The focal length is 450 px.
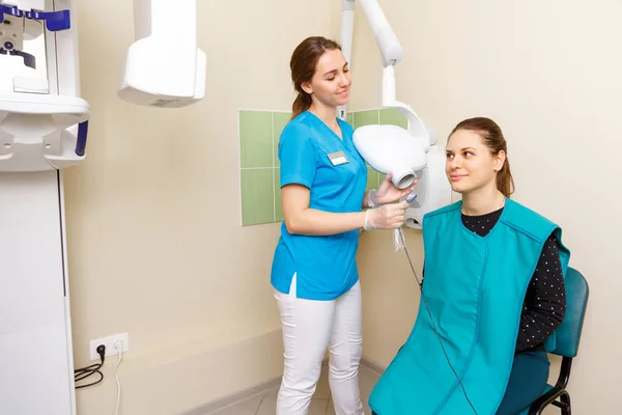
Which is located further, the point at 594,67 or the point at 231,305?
the point at 231,305

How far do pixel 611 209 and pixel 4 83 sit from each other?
1643mm

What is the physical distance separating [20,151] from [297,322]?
846 millimetres

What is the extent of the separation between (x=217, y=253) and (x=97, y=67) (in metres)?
0.89

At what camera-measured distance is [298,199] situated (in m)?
1.29

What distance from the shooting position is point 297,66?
1.42 meters

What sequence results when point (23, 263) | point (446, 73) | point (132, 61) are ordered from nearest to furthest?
point (132, 61)
point (23, 263)
point (446, 73)

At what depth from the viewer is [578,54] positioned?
54.2 inches

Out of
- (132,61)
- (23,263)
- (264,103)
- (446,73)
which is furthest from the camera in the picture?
(264,103)

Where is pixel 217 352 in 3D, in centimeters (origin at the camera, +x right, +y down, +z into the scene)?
(-41, 63, 196)

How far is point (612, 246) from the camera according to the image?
4.41 feet

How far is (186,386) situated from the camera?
6.22 ft

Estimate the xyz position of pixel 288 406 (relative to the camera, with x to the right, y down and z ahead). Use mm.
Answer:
(-69, 615, 1396)

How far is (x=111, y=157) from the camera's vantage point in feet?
5.60

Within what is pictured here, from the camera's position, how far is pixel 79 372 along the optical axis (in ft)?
5.57

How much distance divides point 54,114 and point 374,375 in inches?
73.0

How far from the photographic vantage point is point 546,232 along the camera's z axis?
1131 mm

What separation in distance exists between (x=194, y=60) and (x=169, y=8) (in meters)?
0.12

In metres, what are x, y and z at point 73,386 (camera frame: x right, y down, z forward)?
(-0.70, 0.53, 1.33)

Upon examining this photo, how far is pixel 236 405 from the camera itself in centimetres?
203

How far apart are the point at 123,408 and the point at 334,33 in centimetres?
194

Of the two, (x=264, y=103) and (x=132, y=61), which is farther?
(x=264, y=103)

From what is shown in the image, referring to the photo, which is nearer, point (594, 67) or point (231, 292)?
point (594, 67)
